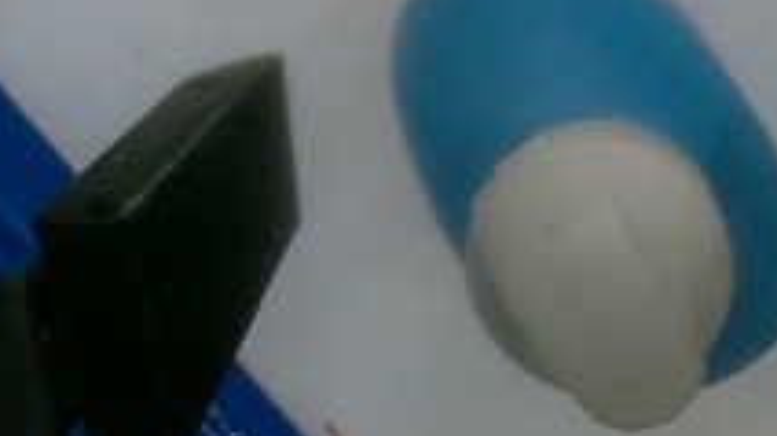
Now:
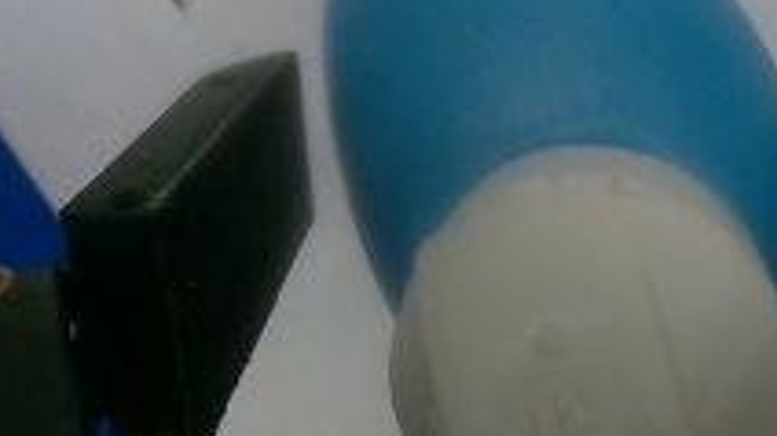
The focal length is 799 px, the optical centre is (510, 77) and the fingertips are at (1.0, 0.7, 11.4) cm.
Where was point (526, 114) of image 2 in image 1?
[536, 107]
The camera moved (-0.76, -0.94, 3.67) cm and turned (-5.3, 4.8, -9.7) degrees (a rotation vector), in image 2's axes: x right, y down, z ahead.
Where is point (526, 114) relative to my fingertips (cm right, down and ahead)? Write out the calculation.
Match in image 1: (536, 107)
Lens distortion: small
Without the rotation = (536, 107) rotated by (5.3, -4.8, 9.7) degrees = (470, 32)
Parallax in y = 32 − 114 = -82 px
Pixels from centre = 32 − 77 = -45 px
Depth = (focal length × move down − pixels from centre × move ahead) / parallax = (799 × (-0.94) − (-45) × 3.67) / (-82) = (-751.06 − (-165.15)) / (-82) = -585.91 / (-82) = 7.1 cm
Right of the camera = (x − centre x) × depth / focal length = (526 − 510) × 7.1 / 799 = 0.1 cm
Down from the camera = (y − centre y) × depth / focal length = (114 − 77) × 7.1 / 799 = 0.3 cm
Offset = (right, down, depth) − fingertips = (0.1, 0.3, 7.1) − (1.0, 0.7, 11.4) = (-0.9, -0.4, -4.3) cm
Is that point where the fingertips would close? maybe
